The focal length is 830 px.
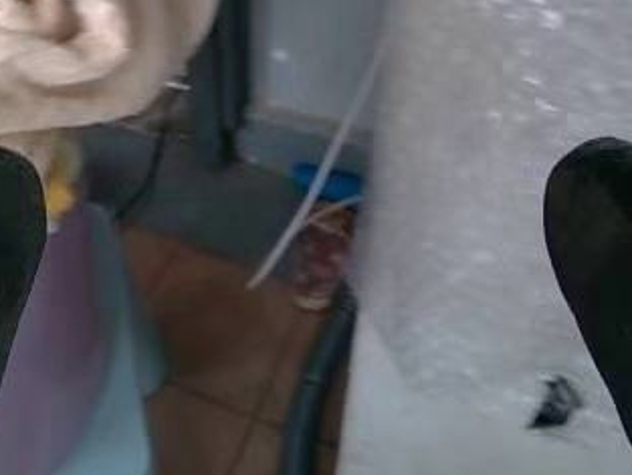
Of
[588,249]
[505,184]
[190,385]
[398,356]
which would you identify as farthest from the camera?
[190,385]

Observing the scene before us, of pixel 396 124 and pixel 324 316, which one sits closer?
pixel 396 124

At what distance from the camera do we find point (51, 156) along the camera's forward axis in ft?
1.062

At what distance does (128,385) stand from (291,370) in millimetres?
333

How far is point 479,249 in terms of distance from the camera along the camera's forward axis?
0.342m

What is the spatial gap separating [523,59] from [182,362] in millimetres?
677

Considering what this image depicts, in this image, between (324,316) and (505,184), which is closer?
(505,184)

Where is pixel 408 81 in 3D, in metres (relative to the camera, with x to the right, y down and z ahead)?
(0.037, -0.063, 0.332)

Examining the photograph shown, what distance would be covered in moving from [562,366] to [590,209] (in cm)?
27.0

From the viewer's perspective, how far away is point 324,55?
0.969 metres

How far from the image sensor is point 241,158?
1052 millimetres

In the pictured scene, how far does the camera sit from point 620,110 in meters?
0.284

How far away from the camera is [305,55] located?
97.9 centimetres

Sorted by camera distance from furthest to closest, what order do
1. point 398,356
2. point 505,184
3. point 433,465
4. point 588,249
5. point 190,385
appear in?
point 190,385
point 433,465
point 398,356
point 505,184
point 588,249

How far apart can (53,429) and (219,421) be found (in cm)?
35.3

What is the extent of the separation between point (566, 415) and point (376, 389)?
0.176 meters

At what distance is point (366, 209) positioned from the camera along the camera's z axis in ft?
1.335

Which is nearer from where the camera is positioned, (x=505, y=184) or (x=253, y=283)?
(x=505, y=184)

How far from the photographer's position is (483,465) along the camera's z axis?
1.691ft

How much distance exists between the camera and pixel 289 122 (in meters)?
1.034

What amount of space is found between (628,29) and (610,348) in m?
0.204

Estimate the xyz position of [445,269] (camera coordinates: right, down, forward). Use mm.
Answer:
(54, 13, 360)

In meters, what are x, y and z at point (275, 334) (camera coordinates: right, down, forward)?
(-0.046, 0.105, 0.918)
